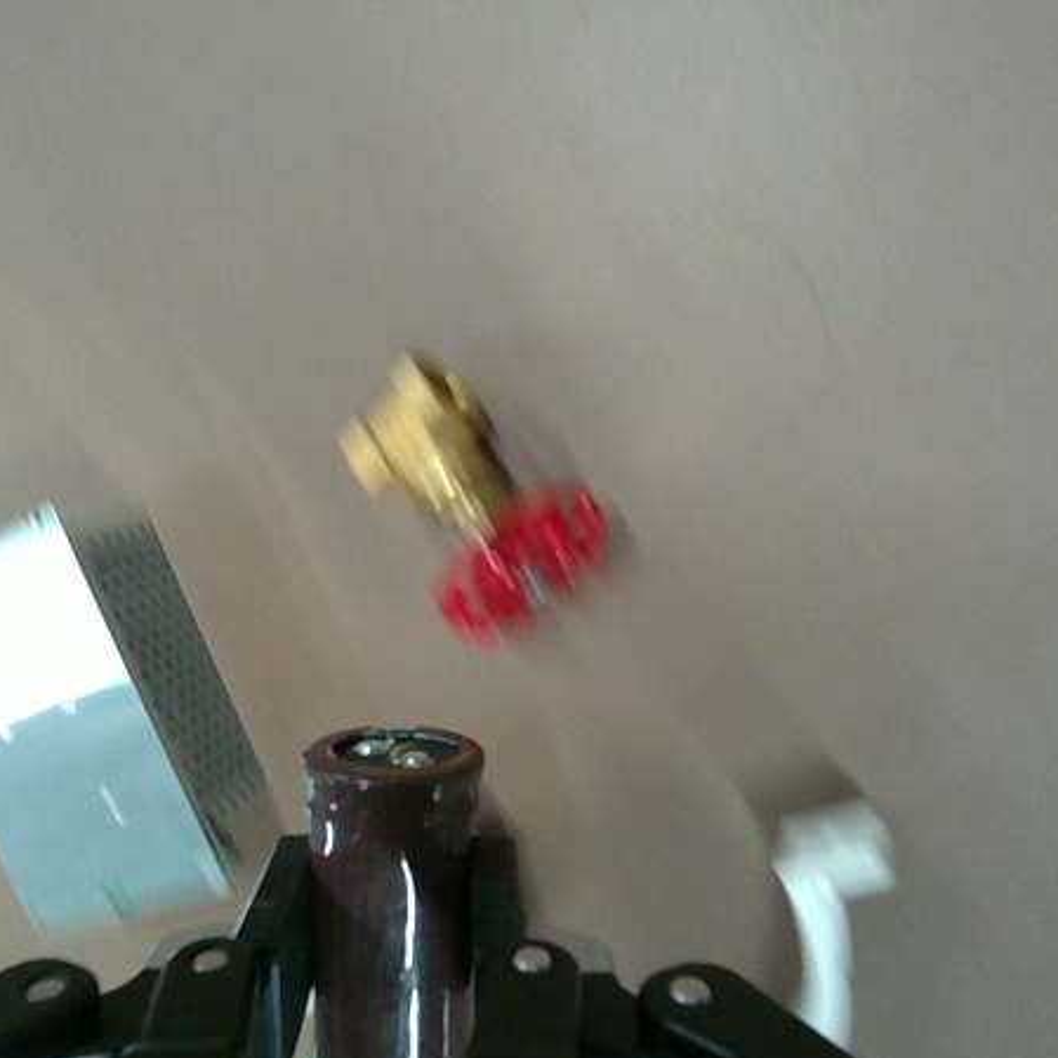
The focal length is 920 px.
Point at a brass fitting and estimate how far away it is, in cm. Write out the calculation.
Position in the image: (425, 446)
Edge pixels: (401, 499), (478, 400)
Span in pixels = √((478 - 401)² + (499 - 400)²) = 125 px
Real span ≈ 3.5 cm
Distance = focal length × real span / span in pixels = 920 × 3.5 / 125 = 25.8 cm
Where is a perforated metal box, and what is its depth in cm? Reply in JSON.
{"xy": [57, 658], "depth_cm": 29.7}
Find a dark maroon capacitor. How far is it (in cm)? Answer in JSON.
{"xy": [392, 790], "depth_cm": 13.9}
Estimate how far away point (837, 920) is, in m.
0.249
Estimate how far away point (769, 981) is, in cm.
27.4
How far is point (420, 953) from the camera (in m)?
0.143
